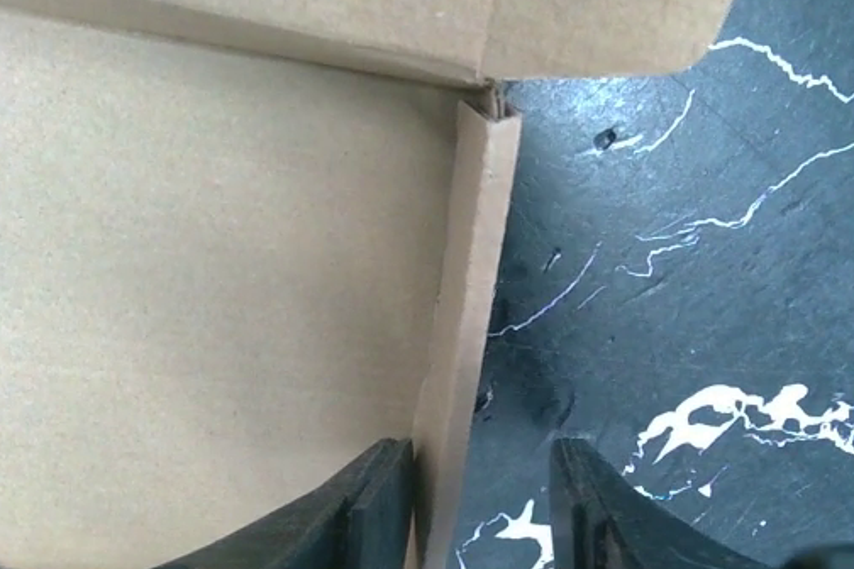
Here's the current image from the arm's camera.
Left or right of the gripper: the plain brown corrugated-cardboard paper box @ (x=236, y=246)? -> left
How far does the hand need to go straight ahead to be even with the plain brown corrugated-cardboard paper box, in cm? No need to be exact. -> 2
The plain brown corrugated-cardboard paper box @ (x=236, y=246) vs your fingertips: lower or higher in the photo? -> higher
